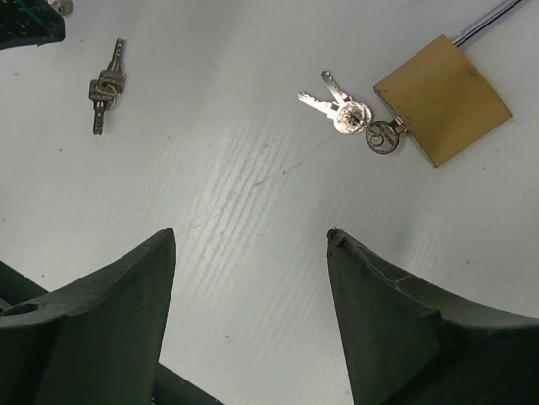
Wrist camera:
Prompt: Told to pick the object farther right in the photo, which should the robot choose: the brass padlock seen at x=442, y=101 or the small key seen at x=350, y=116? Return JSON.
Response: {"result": "the brass padlock"}

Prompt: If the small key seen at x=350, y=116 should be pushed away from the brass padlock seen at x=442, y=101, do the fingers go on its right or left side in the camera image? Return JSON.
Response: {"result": "right"}

